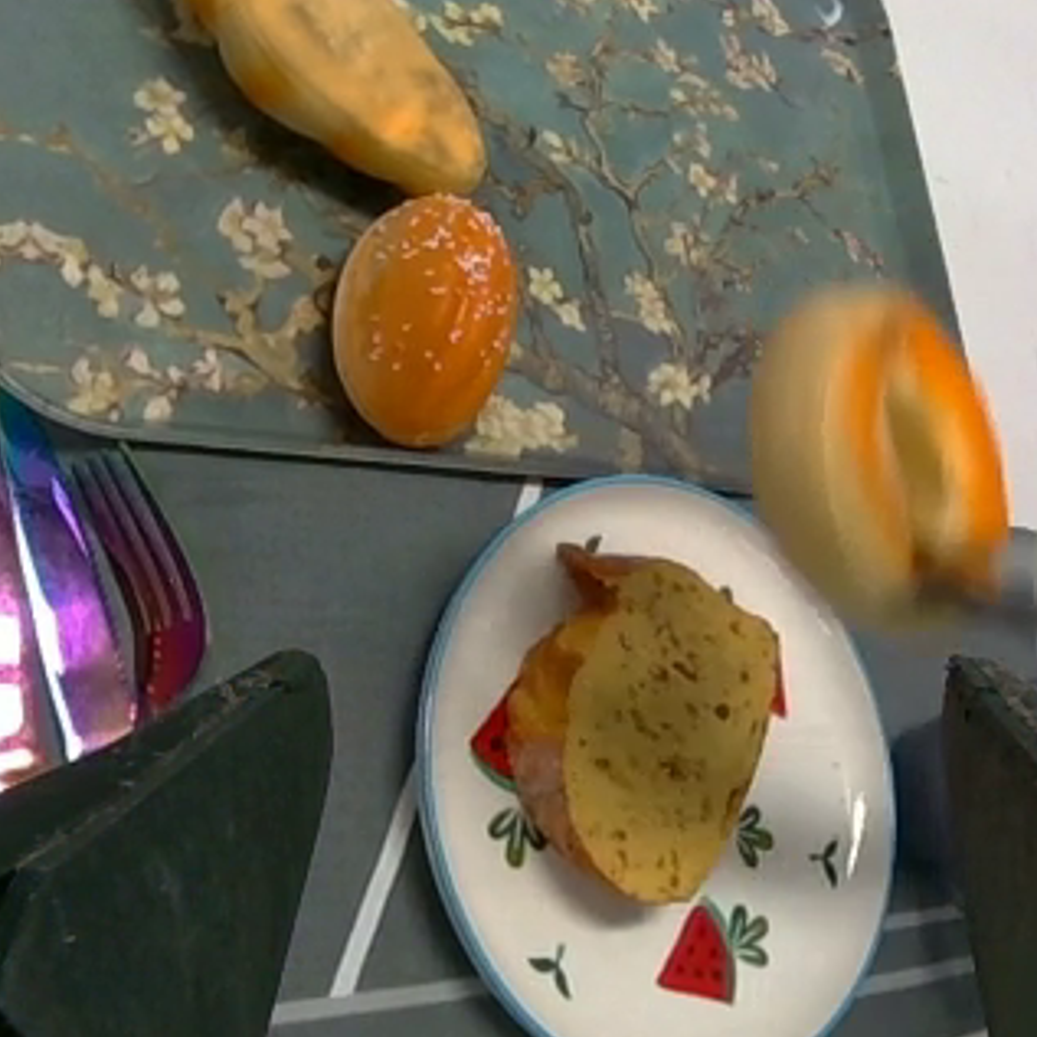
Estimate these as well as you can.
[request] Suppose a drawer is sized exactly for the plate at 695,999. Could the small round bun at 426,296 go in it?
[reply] yes
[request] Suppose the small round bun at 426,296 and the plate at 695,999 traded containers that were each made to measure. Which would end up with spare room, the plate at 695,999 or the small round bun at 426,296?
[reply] the small round bun
